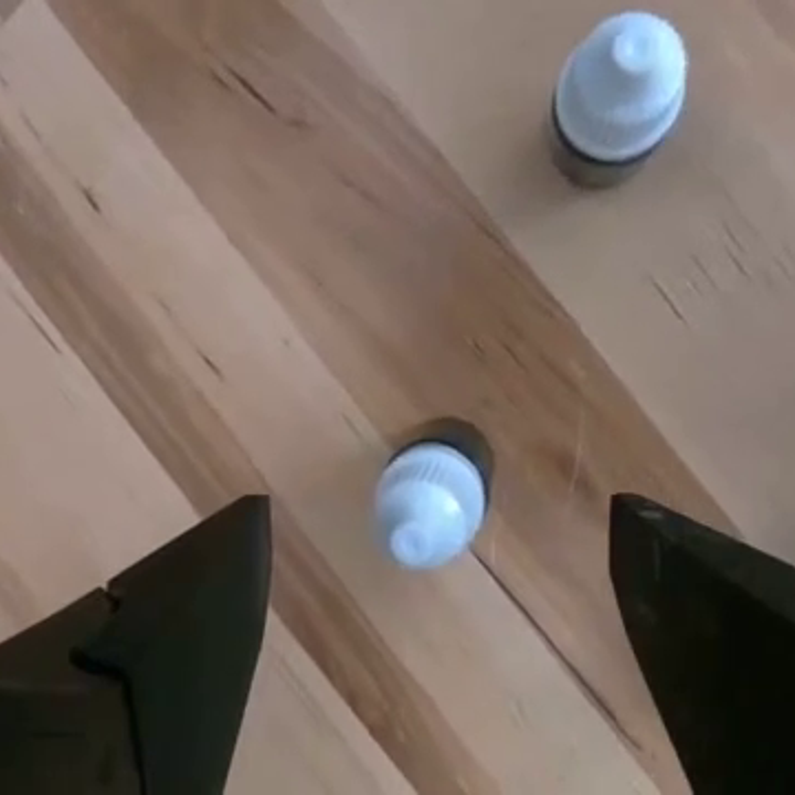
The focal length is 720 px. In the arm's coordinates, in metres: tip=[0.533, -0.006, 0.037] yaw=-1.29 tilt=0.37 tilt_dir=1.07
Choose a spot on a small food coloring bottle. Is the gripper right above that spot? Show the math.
Small food coloring bottle: at (431, 497)
Where the gripper would land: (448, 521)
Gap right in the image ≈ -0.002 m
Gap up in the image ≈ 0.004 m
Image right, in the arm's axes = (cos(yaw), sin(yaw)) = (cos(-1.29), sin(-1.29)) = (0.277, -0.961)
Image up, in the arm's axes = (-sin(yaw), cos(yaw)) = (0.961, 0.277)
Move = gap right * image right + gap up * image up = -0.002 * (0.277, -0.961) + 0.004 * (0.961, 0.277) = (0.003, 0.003) m
Goal = tip + move = (0.533, -0.006) + (0.003, 0.003) = (0.536, -0.003) m
Length of the move = sqrt(0.003^2 + 0.003^2) = 0.004 m
Lined up (within 0.02 m)? 0.004 < 0.02, so yes
